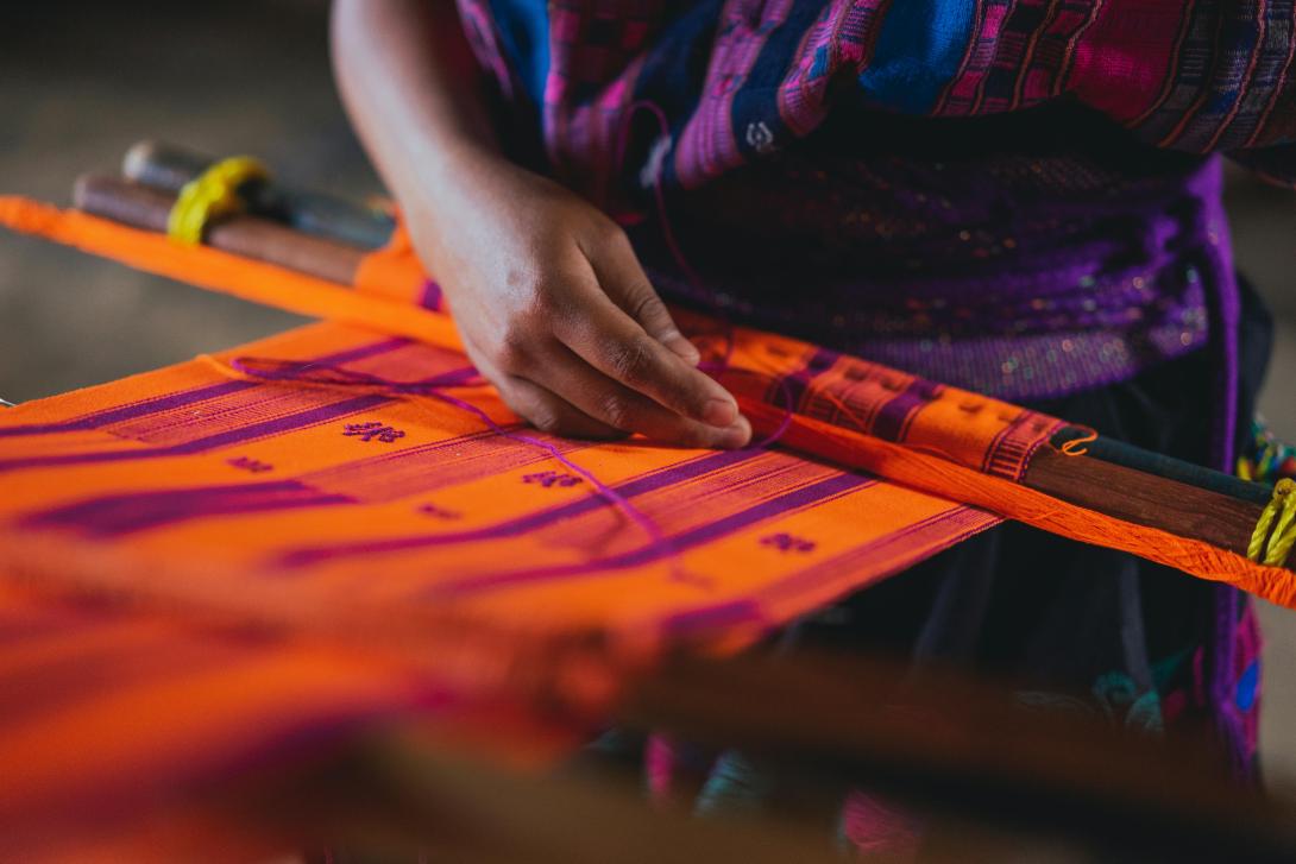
The depth of the polished wooden rod seen at 262,196 is 912 mm.
Measured across, the yellow rope tie seen at 212,197 comes to 24 mm.
The yellow rope tie seen at 212,197 lies at roughly 876 mm from the camera.
A ruler laid along the yellow rope tie seen at 212,197 would read about 55 mm.
